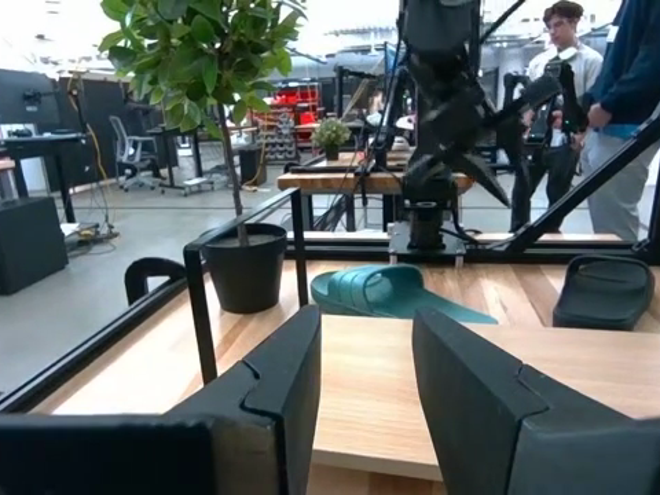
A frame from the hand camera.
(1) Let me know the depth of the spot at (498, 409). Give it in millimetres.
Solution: 64
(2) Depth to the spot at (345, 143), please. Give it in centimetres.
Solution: 252
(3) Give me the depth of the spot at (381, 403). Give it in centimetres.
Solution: 33
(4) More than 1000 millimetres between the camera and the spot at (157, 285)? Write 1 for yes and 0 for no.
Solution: 0
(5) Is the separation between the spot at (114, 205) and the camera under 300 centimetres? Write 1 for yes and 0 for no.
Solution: 0
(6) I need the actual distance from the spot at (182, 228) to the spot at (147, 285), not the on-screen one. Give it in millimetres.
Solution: 4136
